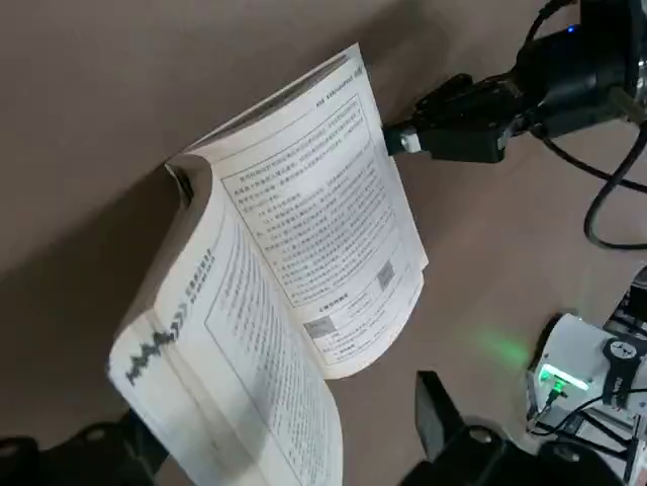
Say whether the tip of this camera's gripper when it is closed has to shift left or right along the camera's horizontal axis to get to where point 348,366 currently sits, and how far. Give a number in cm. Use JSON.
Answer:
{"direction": "right", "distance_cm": 2.8}

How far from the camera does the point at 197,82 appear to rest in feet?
0.770

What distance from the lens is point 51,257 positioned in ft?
0.688

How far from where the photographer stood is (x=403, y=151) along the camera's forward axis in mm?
317

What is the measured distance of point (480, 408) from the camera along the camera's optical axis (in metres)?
0.641

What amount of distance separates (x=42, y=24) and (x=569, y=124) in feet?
1.058

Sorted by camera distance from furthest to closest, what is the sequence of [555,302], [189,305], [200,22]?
[555,302]
[200,22]
[189,305]

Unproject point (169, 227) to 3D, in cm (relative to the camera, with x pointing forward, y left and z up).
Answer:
(24.6, 9.8, 1.3)

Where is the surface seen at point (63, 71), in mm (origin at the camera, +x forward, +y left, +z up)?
(194, 131, 88)

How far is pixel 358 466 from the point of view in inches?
17.92

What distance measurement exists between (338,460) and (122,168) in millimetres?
226

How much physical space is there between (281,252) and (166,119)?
11.1 cm

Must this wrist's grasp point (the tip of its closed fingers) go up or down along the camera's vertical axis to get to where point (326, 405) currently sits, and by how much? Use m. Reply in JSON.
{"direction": "down", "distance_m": 0.059}

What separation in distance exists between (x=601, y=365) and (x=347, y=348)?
0.588 m

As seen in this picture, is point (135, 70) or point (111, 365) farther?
point (135, 70)

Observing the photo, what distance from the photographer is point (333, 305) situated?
310mm

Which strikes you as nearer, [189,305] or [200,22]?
[189,305]

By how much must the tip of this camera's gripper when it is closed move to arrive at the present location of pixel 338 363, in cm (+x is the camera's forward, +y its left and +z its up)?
(17.7, -1.9, -4.7)

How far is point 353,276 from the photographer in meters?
0.311

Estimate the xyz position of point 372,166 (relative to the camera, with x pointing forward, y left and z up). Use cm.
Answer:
(29.9, -3.6, 6.2)

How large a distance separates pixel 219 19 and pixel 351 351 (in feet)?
0.847

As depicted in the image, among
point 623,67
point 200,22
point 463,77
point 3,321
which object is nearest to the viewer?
point 3,321

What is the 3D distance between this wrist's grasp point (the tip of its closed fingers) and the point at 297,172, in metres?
0.144

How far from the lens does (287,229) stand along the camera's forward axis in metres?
0.271

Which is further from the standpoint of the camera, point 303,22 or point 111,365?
point 303,22

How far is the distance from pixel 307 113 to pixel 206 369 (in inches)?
6.84

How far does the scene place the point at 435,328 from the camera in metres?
0.483
